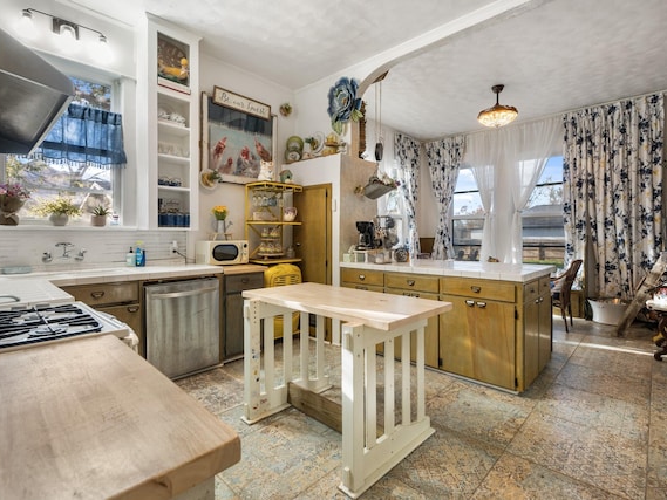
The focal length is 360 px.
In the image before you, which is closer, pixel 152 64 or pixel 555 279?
pixel 152 64

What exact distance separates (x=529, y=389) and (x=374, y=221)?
7.20ft

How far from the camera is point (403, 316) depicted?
1706mm

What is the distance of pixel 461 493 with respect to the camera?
1.65 m

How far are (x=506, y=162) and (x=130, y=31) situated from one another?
5.32m

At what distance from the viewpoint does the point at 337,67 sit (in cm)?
398

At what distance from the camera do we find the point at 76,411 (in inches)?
27.1

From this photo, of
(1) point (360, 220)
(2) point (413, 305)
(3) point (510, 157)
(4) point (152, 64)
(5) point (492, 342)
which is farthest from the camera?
(3) point (510, 157)

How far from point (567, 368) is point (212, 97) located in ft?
14.3

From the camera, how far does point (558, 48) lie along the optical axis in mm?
3469

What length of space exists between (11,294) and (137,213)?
1.70m

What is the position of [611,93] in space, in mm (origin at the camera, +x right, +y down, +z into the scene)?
(3584, -2024, 4468)

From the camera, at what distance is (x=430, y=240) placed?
22.0 ft

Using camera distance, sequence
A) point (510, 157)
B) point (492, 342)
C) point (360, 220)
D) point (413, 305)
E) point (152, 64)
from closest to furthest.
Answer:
point (413, 305), point (492, 342), point (152, 64), point (360, 220), point (510, 157)

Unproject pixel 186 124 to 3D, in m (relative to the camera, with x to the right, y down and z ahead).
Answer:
(-1.40, -1.21, 3.48)

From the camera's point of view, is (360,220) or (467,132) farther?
(467,132)

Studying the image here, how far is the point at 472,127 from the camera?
19.4 feet

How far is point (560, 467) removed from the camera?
180 centimetres

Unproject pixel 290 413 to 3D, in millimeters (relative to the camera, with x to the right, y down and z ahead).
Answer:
(-290, 1111, 2424)

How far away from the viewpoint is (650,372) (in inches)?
116

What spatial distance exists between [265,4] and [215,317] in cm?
267

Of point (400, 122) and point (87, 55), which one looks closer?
point (87, 55)

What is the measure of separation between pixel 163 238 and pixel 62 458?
10.7ft
